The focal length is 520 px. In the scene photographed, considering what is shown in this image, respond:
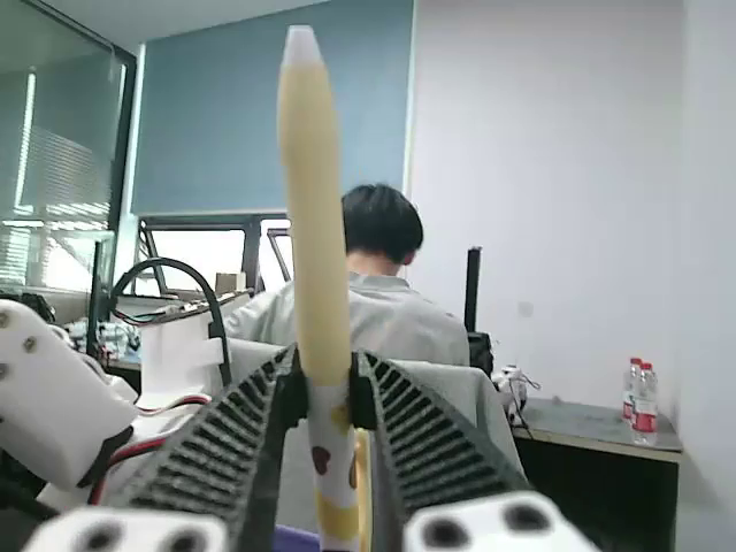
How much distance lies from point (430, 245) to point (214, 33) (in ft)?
5.517

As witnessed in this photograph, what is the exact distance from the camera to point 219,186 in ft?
8.657

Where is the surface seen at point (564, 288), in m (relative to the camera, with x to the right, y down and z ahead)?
(0.706, 0.063, 1.825)

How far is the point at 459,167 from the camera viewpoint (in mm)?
2036

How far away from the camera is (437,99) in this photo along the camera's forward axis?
2100mm

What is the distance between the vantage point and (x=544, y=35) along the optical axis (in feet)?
6.320

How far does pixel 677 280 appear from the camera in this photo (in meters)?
1.662

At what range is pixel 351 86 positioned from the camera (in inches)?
90.19

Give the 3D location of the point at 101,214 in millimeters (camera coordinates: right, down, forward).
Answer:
(-1455, -311, 2944)

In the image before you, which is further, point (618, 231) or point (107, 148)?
point (107, 148)

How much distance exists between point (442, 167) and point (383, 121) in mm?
341

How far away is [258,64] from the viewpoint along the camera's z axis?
2581 mm

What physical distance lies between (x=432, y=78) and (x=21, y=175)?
7.013ft

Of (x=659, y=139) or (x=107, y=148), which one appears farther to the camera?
(x=107, y=148)

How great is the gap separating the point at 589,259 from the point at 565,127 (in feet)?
1.580

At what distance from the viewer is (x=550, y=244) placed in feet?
6.099
